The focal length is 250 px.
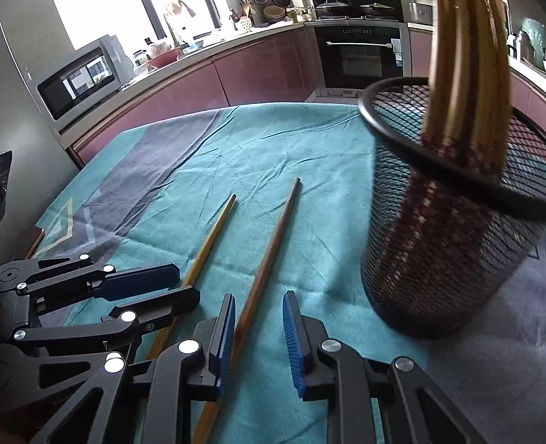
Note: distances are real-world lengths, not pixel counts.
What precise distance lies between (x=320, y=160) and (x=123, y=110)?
70.4 centimetres

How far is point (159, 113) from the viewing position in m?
0.725

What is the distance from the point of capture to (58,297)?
9.2cm

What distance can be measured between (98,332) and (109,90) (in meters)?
0.943

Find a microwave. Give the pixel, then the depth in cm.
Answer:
(83, 76), 54.9 cm

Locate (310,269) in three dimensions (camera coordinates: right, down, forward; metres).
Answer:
(0.021, 0.026, 0.135)

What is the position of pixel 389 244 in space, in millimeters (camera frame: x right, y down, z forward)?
(51, 9, 98)

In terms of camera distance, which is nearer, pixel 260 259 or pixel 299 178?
pixel 260 259

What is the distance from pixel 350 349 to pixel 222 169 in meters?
0.192

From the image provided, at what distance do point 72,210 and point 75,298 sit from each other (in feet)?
0.832

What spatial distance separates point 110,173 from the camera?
1.005ft

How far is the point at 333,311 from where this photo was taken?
11.5 cm

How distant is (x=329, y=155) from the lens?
204 millimetres

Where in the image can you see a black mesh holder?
[454,236]

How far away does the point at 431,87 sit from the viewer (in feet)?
0.257

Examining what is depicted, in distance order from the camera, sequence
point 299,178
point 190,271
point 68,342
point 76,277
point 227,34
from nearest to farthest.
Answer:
point 68,342, point 76,277, point 190,271, point 299,178, point 227,34

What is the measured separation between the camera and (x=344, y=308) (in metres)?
0.115

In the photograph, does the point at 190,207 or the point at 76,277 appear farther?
the point at 190,207

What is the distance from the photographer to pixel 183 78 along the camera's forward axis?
2.554 ft
